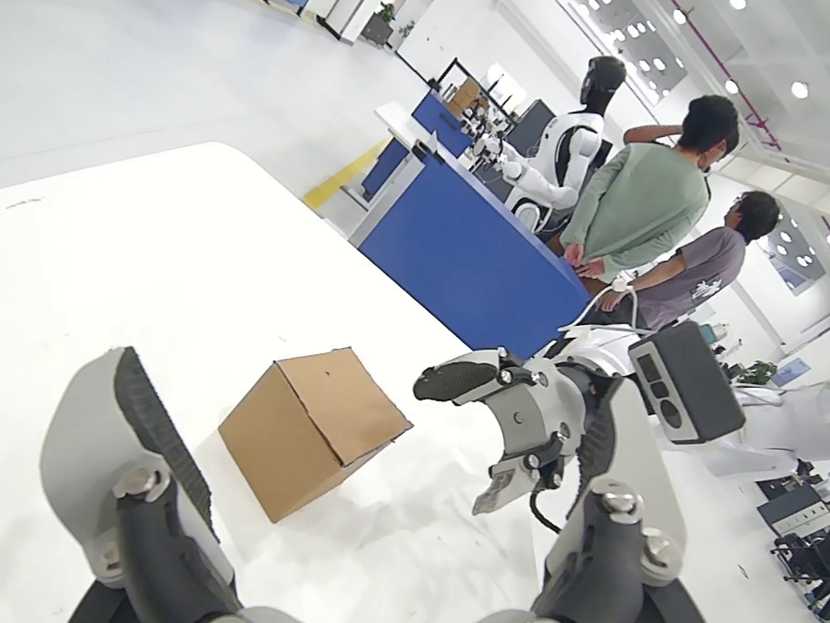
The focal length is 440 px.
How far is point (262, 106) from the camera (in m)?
2.91
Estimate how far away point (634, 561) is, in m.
0.08
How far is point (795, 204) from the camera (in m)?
5.51
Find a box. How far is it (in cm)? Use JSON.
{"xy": [317, 415], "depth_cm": 27.0}
